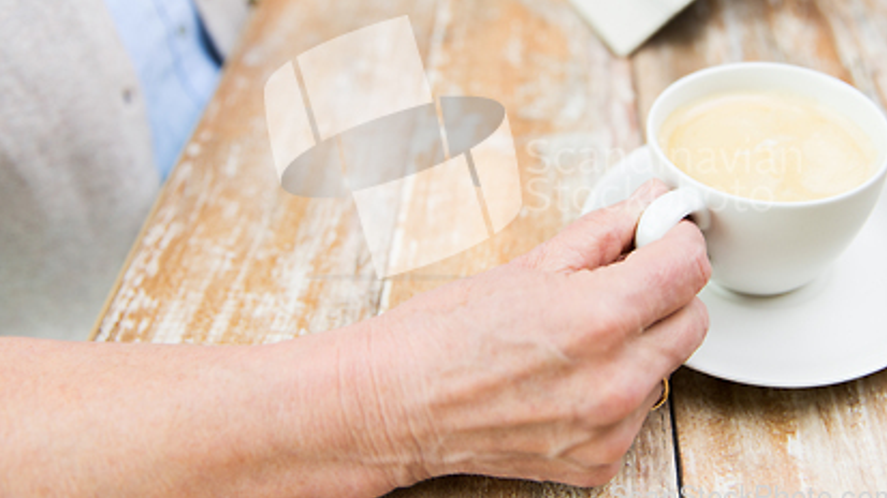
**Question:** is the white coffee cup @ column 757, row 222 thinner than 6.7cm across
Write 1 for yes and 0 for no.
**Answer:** 0

